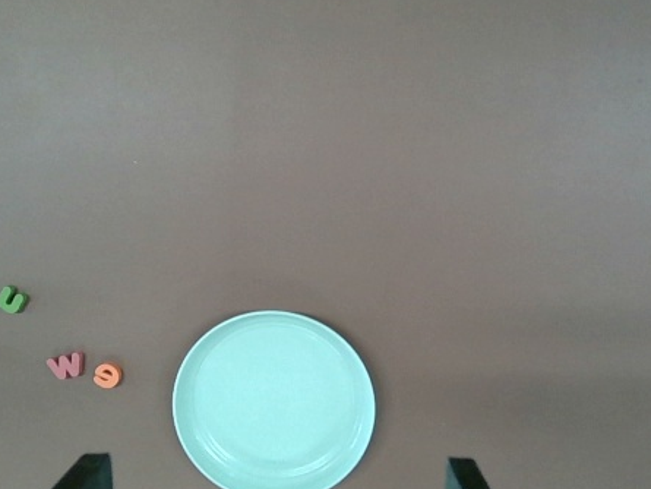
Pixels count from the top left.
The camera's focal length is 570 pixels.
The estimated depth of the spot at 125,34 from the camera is 21 inches.
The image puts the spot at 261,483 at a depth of 22 inches.
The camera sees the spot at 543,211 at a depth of 21 inches.
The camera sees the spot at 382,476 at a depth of 23 inches.
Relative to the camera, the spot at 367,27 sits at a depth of 21 inches.
